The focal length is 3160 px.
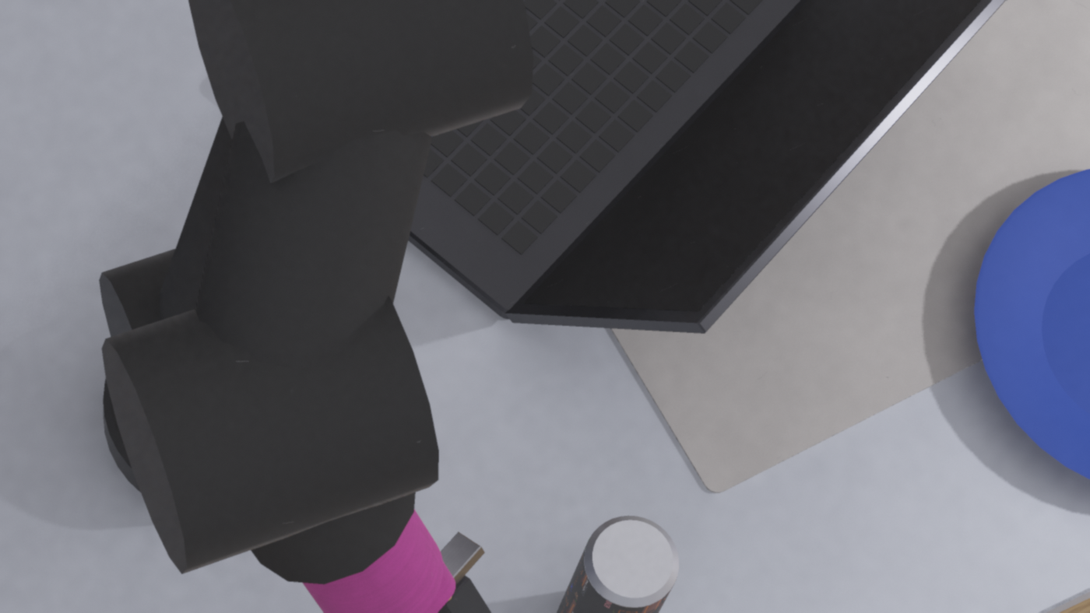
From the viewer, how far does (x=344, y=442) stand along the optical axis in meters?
1.224

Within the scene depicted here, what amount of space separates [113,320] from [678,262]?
326 mm

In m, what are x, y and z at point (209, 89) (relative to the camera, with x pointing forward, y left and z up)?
(1.966, 0.209, 0.135)

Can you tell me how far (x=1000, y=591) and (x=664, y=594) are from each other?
0.267m

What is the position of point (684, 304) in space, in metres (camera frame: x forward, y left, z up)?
(1.774, -0.078, 0.001)

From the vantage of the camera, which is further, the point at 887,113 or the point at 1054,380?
the point at 1054,380

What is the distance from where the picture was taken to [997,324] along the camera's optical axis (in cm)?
195.2

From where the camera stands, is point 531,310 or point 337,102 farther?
point 531,310

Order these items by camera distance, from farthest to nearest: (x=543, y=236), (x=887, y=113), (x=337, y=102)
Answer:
(x=543, y=236)
(x=887, y=113)
(x=337, y=102)

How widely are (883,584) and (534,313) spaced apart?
0.869ft

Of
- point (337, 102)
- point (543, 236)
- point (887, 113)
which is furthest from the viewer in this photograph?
point (543, 236)

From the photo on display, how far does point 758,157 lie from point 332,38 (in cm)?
72.8

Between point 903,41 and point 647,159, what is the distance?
18.9cm

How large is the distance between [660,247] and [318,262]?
66.4 centimetres

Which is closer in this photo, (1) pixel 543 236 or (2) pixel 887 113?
(2) pixel 887 113

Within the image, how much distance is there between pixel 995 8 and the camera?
1.851 metres

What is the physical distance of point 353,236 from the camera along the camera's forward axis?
47.70 inches

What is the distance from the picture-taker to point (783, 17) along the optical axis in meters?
2.024

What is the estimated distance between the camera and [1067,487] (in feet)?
6.353

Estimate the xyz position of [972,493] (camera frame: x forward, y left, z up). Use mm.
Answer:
(1927, -260, -114)

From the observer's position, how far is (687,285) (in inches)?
70.53

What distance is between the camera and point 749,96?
1955 mm

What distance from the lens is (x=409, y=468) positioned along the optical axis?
124.4 cm
